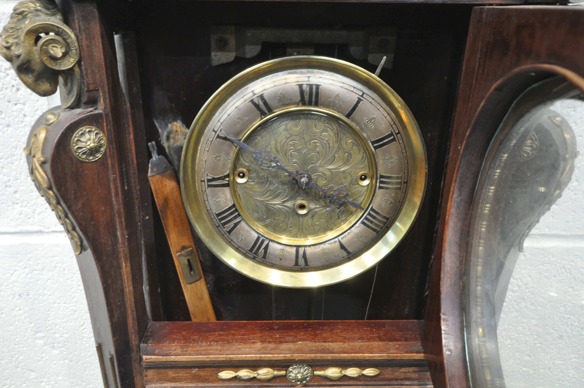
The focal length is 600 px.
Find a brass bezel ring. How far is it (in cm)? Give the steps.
Position in the image: (320, 274)
Endpoints: (184, 199), (424, 152)
Size in pixels = sqrt((424 - 184)^2 + (199 - 152)^2) = 245 px
True size: about 20.6 cm
Depth = focal length * true size / size in pixels = 600 * 20.6 / 245 = 50.4 cm
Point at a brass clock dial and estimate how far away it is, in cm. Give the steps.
Position in the image: (303, 172)
Endpoints: (184, 193), (424, 149)
Size in pixels = sqrt((424 - 184)^2 + (193 - 149)^2) = 244 px
True size: about 20.3 cm
Depth = focal length * true size / size in pixels = 600 * 20.3 / 244 = 49.9 cm
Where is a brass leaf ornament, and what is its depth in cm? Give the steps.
Position in the image: (299, 373)
Endpoints: (217, 374), (381, 372)
Size in pixels = sqrt((381 - 217)^2 + (374 - 372)^2) = 164 px
True size: about 13.5 cm
Depth = focal length * true size / size in pixels = 600 * 13.5 / 164 = 49.4 cm
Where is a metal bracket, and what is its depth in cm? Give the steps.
Position in the image: (256, 36)
Endpoints: (211, 41), (395, 43)
Size in pixels = sqrt((395 - 211)^2 + (43 - 41)^2) = 184 px
True size: about 15.1 cm
Depth = focal length * true size / size in pixels = 600 * 15.1 / 184 = 49.2 cm
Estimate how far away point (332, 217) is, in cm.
51.4
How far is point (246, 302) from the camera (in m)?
0.576
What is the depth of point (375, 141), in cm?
49.4
